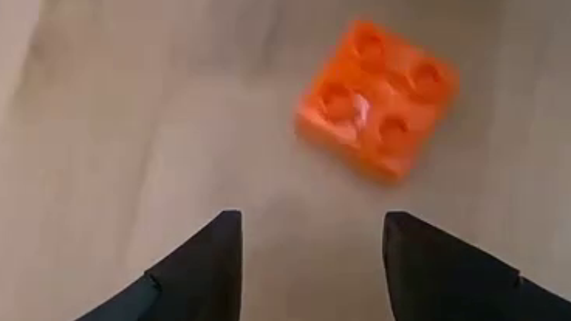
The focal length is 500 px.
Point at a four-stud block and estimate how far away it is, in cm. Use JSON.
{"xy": [376, 100], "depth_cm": 13.2}
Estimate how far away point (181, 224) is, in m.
0.141
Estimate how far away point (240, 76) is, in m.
0.149
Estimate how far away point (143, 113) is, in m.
0.148
